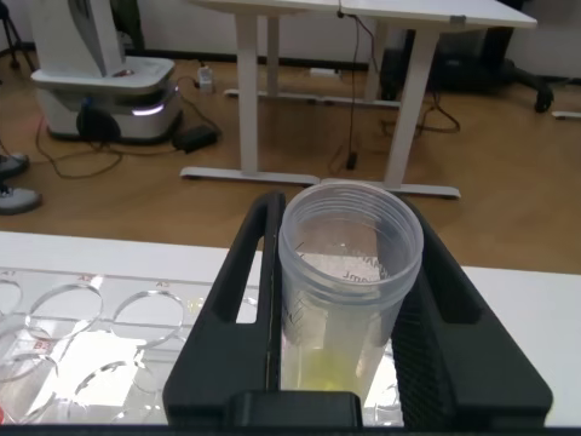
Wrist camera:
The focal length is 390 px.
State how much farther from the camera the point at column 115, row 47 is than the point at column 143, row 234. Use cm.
Approx. 48 cm
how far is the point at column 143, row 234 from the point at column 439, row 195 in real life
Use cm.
Approx. 119 cm
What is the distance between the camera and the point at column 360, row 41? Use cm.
Approx. 296 cm
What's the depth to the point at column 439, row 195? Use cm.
Approx. 165 cm
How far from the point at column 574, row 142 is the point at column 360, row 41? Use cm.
Approx. 162 cm
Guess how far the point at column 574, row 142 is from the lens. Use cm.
Approx. 215 cm
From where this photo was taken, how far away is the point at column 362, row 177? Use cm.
Approx. 176 cm
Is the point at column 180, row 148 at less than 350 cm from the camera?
Yep
